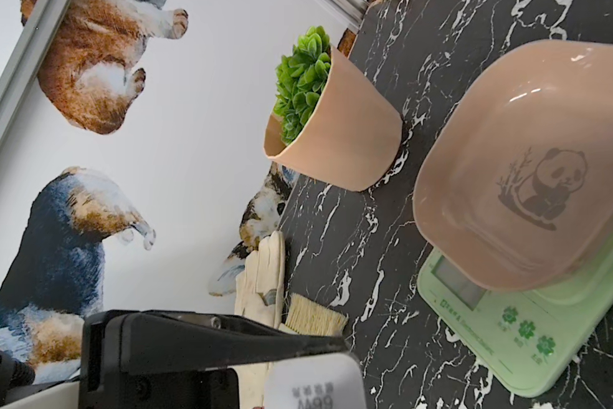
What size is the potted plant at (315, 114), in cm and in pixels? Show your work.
Actual size ≈ 16.2 cm
Endpoints: (276, 71), (375, 181)
Size in the image = √((375 - 276)² + (181 - 71)²) = 148 px
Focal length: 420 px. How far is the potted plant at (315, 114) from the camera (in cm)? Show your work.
Distance from the camera = focal length × actual size / size in the image = 420 × 16.2 / 148 = 46.0 cm
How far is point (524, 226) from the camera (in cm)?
27.4
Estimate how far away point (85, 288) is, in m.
0.639
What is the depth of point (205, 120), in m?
0.692
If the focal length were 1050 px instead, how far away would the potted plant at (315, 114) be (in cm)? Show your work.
Distance from the camera = focal length × actual size / size in the image = 1050 × 16.2 / 148 = 114.9 cm
